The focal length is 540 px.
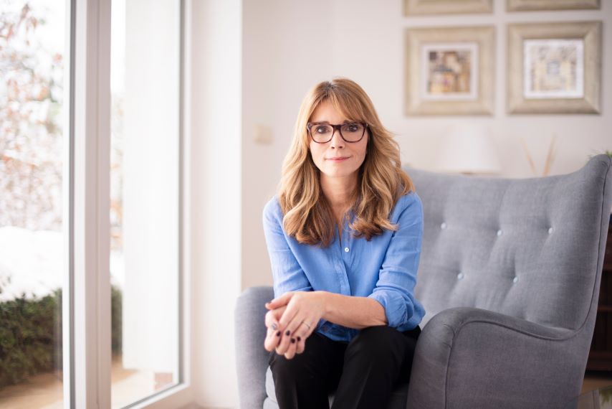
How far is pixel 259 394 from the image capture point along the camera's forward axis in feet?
4.68

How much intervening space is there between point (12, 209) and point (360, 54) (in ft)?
7.26

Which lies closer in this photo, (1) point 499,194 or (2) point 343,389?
(2) point 343,389

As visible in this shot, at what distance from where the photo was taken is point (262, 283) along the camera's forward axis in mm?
2670

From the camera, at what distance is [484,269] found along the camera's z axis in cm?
174

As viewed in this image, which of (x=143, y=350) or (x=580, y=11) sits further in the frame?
(x=580, y=11)

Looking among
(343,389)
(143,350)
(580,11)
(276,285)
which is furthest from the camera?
(580,11)

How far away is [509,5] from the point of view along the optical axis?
3.05 m

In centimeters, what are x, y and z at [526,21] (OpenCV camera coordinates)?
(124, -103, 305)

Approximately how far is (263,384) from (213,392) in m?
1.11

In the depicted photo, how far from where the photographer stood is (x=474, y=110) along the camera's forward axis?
308cm

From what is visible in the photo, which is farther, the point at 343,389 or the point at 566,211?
the point at 566,211

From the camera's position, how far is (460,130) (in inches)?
113

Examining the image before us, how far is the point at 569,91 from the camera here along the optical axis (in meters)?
3.02

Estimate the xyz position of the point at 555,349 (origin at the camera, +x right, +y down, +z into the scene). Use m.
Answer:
(0.61, 0.35, 1.32)

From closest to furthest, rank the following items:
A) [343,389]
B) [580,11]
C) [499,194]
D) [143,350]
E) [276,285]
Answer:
[343,389] → [276,285] → [499,194] → [143,350] → [580,11]

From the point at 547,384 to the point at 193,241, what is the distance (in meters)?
1.59

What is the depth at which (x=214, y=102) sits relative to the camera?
8.02 feet

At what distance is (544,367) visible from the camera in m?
1.30

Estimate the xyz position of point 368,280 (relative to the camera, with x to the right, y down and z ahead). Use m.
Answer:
(0.16, 0.19, 1.38)

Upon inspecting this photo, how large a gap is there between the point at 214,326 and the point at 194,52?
1.23m

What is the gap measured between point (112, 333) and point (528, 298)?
1410 mm

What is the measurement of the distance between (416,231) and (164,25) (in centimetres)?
151
